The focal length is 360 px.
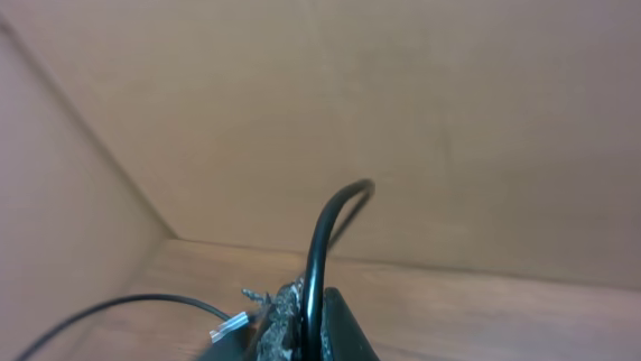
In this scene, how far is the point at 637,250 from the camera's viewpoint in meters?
0.50

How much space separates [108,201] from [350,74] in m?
0.82

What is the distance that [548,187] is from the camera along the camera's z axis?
19.33 inches

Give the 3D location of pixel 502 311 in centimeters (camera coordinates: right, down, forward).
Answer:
(29.3, 21.0, 58.9)

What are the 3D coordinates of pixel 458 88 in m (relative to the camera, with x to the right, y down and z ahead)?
(0.170, -0.114, 0.444)

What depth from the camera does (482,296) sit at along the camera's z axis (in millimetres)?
619

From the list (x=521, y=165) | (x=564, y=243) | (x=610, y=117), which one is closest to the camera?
(x=610, y=117)

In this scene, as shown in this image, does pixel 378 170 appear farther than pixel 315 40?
Yes

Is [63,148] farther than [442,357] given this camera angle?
Yes

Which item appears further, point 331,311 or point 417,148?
point 417,148

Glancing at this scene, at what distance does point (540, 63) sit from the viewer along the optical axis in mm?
390

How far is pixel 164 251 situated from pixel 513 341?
92.2cm

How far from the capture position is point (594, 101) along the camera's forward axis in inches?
15.54

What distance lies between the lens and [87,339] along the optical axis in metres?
0.91

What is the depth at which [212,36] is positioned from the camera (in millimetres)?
537

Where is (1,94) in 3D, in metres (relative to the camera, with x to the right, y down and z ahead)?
(-0.714, -0.192, 0.797)

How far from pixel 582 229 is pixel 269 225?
58.4cm

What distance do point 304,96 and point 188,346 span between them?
590 millimetres

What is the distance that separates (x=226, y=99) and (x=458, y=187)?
0.40m

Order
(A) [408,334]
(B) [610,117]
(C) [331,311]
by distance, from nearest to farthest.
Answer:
1. (C) [331,311]
2. (B) [610,117]
3. (A) [408,334]

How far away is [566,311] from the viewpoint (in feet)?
1.81

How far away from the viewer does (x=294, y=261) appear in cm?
84.5

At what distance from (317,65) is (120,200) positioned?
0.79 meters
